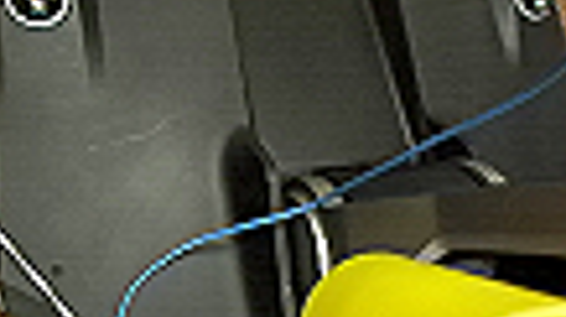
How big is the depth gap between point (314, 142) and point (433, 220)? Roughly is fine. by 21 cm
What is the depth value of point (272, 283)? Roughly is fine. 39 cm.
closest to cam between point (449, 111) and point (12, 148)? Point (12, 148) is nearer the lens.
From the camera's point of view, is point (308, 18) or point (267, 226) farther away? I think point (308, 18).
